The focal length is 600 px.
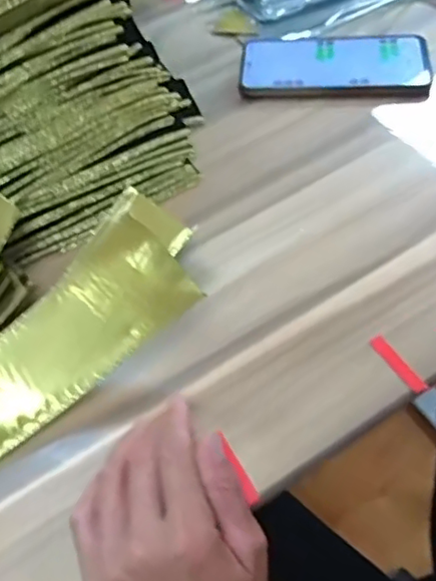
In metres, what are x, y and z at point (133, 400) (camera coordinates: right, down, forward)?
(-0.054, 0.070, 0.384)

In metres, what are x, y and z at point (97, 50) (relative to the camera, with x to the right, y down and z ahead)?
(-0.093, -0.186, 0.452)

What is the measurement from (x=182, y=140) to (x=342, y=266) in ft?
0.529

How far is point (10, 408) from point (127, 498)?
0.104 m

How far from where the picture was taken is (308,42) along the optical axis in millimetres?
556

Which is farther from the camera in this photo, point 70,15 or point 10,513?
point 70,15

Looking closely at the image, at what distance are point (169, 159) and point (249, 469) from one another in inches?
9.75

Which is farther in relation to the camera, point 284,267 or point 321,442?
point 284,267

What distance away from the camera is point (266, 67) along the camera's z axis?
53.7 cm

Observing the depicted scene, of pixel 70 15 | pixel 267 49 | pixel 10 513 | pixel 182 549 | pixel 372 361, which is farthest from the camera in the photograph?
pixel 267 49

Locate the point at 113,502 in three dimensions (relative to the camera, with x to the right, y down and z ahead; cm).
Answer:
(-5.2, 10.5, 30.2)

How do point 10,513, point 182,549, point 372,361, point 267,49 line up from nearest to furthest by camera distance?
point 182,549
point 10,513
point 372,361
point 267,49

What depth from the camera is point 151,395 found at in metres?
0.384

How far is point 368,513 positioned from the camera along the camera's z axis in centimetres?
110.0

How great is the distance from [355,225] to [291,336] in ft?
0.340

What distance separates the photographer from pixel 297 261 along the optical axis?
1.424 ft

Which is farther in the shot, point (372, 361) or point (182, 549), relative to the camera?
point (372, 361)

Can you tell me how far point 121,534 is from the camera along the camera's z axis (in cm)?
28.5

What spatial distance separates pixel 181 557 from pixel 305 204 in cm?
27.6

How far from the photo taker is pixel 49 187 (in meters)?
0.437

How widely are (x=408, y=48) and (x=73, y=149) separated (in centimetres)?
32.1

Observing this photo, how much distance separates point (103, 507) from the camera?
0.305m

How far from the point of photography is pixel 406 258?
424mm
